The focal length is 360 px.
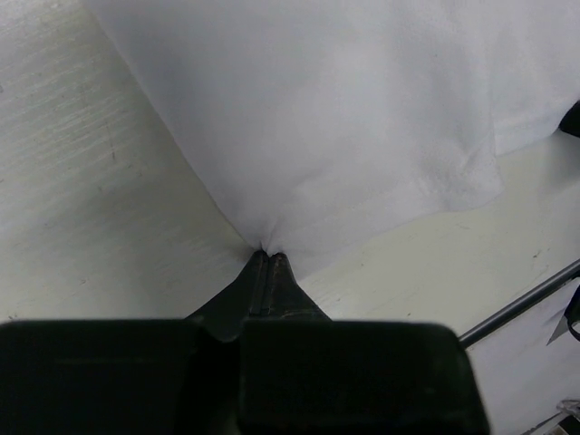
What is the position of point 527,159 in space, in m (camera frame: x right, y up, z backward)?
(0.132, 0.033, -0.189)

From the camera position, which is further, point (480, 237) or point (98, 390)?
point (480, 237)

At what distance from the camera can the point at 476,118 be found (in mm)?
151

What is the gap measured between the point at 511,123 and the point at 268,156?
4.84 inches

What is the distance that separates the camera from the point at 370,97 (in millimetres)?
128

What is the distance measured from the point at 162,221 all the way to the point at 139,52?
54mm

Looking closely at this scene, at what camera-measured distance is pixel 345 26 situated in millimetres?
112

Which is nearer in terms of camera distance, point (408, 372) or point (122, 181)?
point (408, 372)

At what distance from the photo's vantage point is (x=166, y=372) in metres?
0.033

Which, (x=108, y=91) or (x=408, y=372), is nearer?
(x=408, y=372)

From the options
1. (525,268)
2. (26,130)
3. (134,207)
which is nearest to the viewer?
(26,130)

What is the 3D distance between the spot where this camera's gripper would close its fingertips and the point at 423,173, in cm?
7.9

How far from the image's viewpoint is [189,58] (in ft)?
0.330

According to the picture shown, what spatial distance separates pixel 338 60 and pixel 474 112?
0.071 m

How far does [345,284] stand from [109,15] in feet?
0.482

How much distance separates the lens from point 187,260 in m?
0.137

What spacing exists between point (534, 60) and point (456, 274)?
0.123 metres

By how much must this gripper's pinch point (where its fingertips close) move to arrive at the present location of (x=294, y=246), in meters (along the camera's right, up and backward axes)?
(0.010, 0.006, -0.001)

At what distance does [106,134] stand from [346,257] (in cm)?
11.5

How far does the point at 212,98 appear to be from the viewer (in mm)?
109

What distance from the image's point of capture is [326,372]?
3.1cm

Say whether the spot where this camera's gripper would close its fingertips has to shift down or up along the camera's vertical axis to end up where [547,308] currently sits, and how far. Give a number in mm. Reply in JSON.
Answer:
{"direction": "down", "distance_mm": 60}

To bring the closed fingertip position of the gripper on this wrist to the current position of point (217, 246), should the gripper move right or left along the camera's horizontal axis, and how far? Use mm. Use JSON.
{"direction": "left", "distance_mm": 20}

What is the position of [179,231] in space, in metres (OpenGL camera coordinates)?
(-0.037, -0.004, -0.129)

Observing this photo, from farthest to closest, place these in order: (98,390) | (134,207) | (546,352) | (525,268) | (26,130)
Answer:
(546,352) > (525,268) > (134,207) > (26,130) > (98,390)

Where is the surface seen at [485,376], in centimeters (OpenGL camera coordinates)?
(19.3, -14.9, -33.6)

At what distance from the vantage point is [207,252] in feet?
0.455
